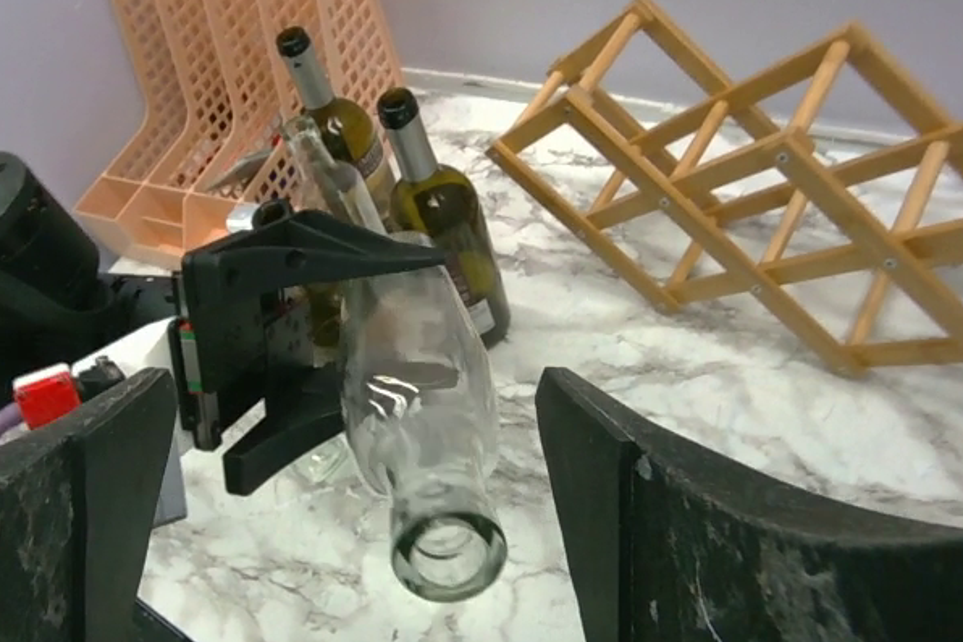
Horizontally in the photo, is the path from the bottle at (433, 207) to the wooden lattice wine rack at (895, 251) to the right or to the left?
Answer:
right
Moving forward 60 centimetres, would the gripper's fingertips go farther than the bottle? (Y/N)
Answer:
Y
